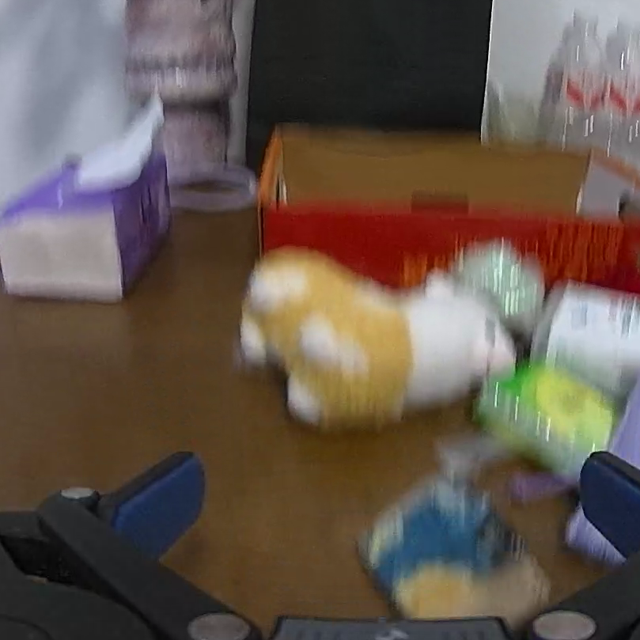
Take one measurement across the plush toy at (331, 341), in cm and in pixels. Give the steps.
Real size ≈ 13.0 cm
Edge pixels: (242, 324), (498, 373)
Apparent size = √((498 - 242)² + (373 - 324)²) = 261 px
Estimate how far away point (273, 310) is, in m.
0.275
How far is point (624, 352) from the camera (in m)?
0.283
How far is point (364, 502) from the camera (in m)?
0.235
